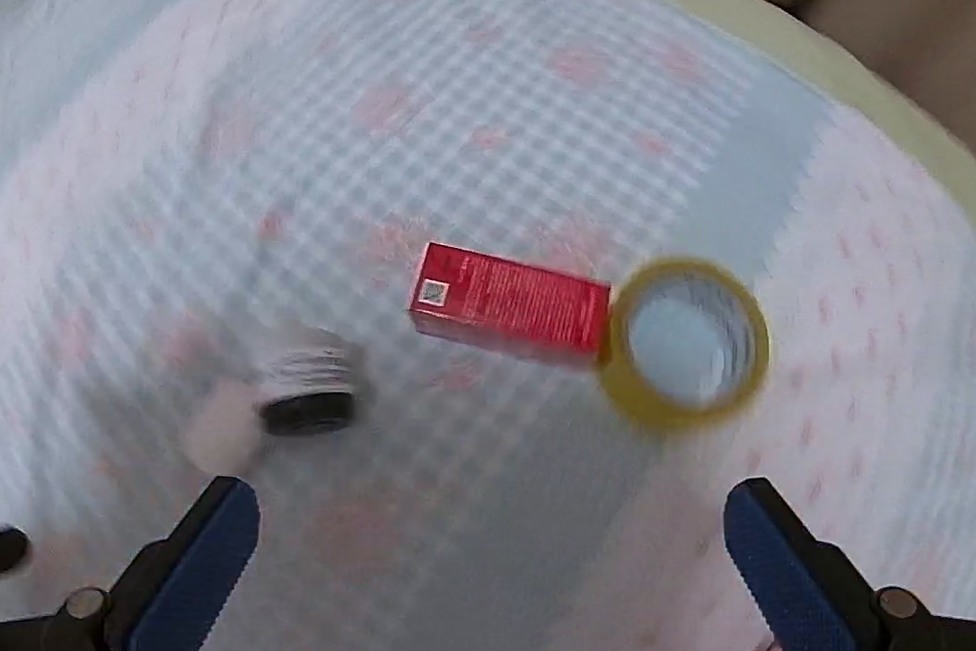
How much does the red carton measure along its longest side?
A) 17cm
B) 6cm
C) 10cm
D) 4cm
C
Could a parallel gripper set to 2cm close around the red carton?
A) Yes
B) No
B
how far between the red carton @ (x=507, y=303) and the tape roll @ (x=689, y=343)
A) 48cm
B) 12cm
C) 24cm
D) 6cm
B
